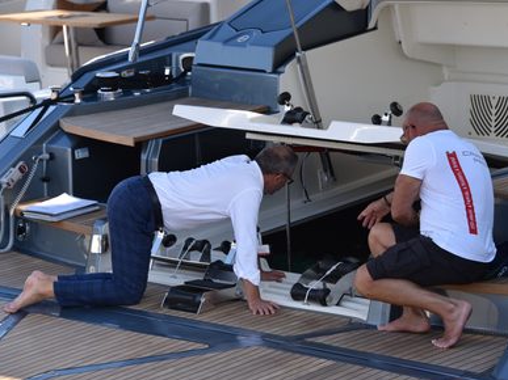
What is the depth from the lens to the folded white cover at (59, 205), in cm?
857.6
